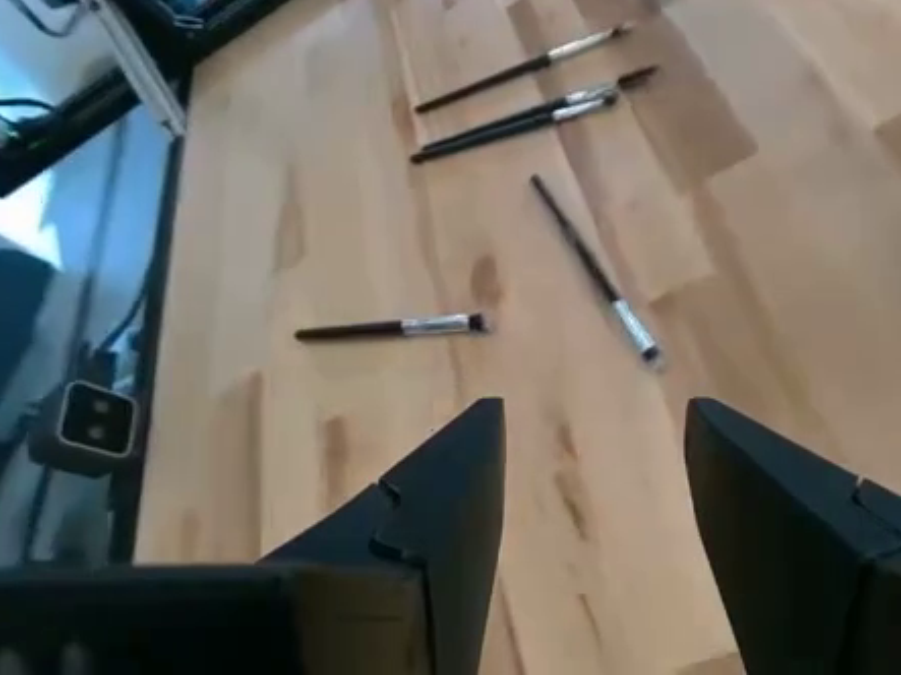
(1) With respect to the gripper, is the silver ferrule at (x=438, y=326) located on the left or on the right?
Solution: left
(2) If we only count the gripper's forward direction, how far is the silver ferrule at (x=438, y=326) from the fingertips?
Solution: around 0.227 meters
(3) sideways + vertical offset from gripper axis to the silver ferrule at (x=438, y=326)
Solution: left 0.067 meters; down 0.074 meters
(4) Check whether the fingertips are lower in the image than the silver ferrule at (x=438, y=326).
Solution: yes
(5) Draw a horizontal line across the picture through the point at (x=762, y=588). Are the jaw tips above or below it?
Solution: above
